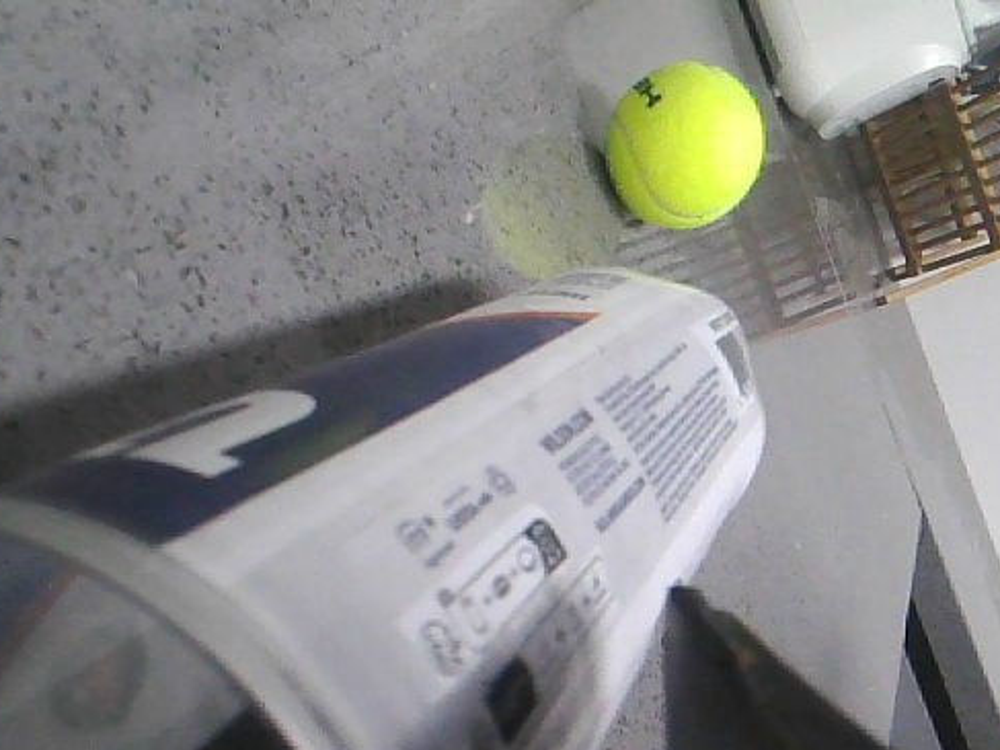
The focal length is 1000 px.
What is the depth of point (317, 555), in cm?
9.6
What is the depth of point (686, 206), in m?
0.419
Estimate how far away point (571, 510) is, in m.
0.136
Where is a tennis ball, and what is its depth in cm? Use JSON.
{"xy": [684, 142], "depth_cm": 39.8}
